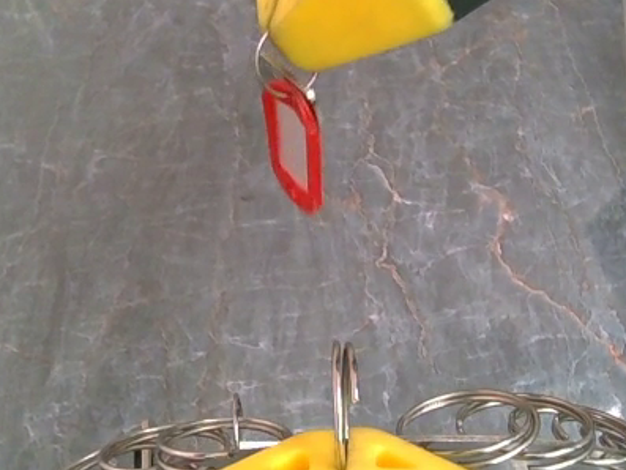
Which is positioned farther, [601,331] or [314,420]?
[601,331]

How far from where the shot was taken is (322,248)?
0.353 metres

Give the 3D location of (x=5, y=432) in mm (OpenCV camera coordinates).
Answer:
(-144, 93, 294)

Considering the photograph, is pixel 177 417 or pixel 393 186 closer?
pixel 177 417

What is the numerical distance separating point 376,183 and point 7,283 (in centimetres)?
21.7

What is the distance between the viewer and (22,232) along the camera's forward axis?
364 mm

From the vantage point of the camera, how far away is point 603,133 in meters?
0.401

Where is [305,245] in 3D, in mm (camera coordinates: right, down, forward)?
(-4, 6, 354)

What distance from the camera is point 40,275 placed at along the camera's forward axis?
34.7 centimetres

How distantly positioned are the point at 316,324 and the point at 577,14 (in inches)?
13.38

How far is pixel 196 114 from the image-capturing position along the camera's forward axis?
420 mm

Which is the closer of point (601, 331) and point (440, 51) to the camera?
point (601, 331)

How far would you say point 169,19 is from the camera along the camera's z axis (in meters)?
0.485

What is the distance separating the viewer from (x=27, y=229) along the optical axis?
1.200ft

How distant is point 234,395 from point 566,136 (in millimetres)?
268

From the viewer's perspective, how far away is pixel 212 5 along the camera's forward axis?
495mm

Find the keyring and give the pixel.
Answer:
[499, 425]

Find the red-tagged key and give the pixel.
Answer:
(295, 145)

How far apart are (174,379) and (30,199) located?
0.510ft
